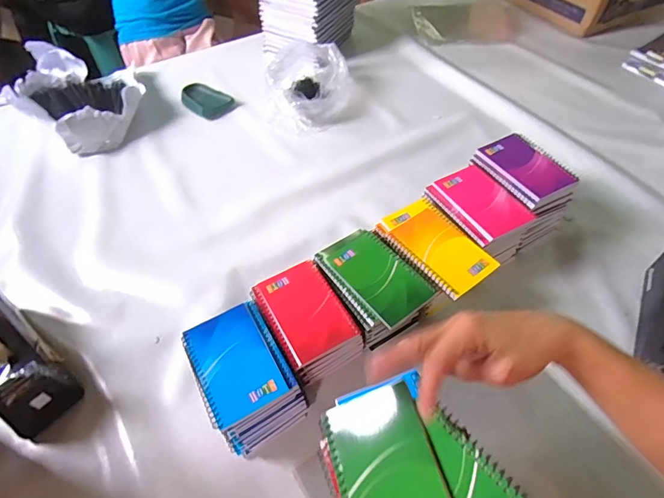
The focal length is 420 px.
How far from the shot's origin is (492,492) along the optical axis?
0.980ft

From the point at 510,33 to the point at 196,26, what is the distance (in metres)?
0.822

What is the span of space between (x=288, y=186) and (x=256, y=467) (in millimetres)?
465

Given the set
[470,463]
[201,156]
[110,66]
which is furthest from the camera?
[110,66]

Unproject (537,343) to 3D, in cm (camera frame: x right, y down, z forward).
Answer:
(15.7, 7.2, 32.2)

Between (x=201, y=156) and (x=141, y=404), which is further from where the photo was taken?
(x=201, y=156)

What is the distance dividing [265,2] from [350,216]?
573 mm

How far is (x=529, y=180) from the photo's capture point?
23.30 inches

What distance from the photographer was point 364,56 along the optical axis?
38.74 inches

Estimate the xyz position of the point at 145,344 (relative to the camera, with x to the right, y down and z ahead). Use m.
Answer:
(-0.252, 0.130, 0.572)

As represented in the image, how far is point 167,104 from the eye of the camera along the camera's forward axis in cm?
90.6

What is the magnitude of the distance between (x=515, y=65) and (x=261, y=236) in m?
0.732

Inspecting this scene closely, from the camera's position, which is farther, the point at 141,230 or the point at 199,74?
the point at 199,74

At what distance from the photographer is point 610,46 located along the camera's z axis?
0.990 meters

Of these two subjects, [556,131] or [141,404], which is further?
[556,131]

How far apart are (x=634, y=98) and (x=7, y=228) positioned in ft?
3.972

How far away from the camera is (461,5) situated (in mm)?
1211

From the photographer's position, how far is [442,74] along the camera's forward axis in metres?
0.948

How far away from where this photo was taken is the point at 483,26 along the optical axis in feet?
3.660

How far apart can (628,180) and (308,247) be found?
1.850 ft

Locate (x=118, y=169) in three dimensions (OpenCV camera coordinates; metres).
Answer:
(-0.397, -0.147, 0.784)

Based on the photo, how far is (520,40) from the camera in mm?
1020

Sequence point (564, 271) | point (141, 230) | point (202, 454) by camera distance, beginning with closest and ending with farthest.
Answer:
1. point (202, 454)
2. point (564, 271)
3. point (141, 230)
